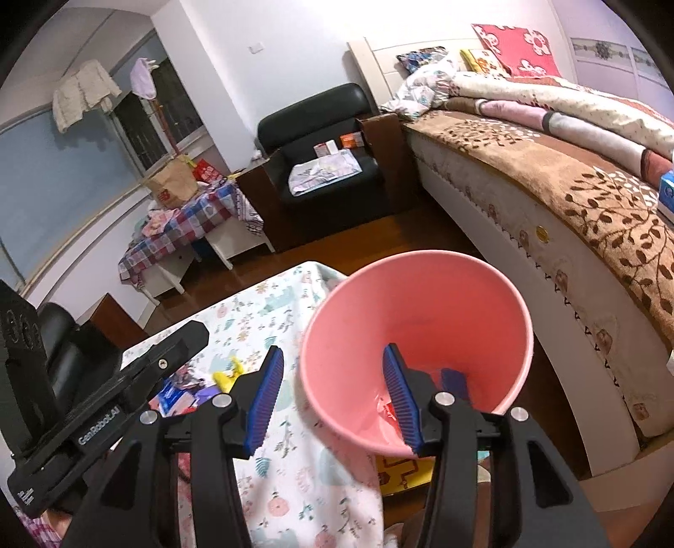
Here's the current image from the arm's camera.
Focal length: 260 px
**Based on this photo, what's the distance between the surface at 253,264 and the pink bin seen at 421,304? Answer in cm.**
143

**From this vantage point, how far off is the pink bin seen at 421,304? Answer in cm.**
33

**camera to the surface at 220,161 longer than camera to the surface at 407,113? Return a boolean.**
True

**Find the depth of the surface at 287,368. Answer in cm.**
29

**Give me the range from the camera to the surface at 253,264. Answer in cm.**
160

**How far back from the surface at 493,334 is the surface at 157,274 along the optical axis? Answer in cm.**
141

